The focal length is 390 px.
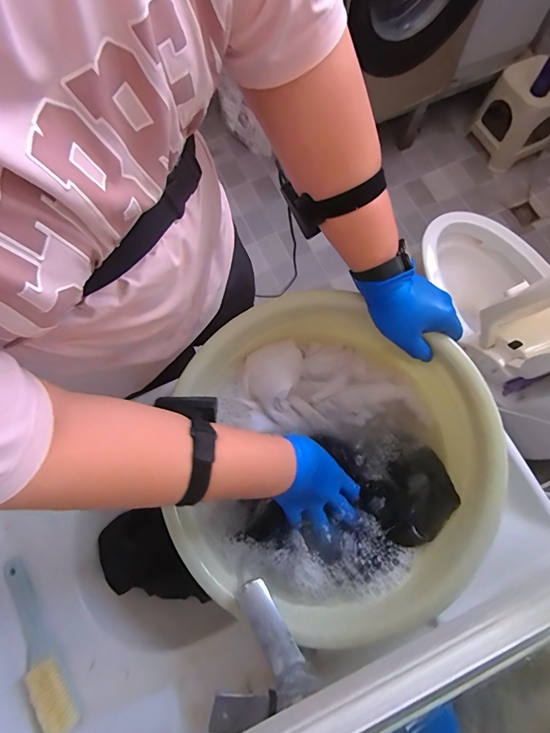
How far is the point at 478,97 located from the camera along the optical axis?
1.670 m

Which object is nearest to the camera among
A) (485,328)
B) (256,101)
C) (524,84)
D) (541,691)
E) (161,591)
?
(256,101)

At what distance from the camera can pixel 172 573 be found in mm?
664

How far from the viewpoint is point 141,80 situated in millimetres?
240

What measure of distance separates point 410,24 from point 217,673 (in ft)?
5.316

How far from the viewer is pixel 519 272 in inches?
47.67

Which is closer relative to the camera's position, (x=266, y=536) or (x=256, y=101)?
(x=256, y=101)

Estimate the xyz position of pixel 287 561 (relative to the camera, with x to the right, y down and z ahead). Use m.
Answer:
(0.016, 0.254, 0.516)

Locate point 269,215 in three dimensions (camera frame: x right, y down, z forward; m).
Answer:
(-0.025, -0.709, 1.811)

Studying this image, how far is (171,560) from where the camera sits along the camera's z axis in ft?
2.210

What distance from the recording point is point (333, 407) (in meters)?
0.578

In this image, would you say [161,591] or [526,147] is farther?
[526,147]

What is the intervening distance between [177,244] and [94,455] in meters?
0.208

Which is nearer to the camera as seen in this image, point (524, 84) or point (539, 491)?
point (539, 491)

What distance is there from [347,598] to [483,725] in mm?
200

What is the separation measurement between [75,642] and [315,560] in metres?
0.385

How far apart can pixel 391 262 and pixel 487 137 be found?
1.770 m

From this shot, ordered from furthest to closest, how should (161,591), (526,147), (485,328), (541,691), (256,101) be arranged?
(526,147), (485,328), (161,591), (541,691), (256,101)

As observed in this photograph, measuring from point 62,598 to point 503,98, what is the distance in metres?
2.181

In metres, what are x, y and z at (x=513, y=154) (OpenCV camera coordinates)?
(1.041, -0.924, 1.669)

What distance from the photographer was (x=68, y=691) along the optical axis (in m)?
0.563

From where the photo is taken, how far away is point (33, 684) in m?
0.559

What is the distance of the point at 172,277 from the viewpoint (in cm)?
39.3
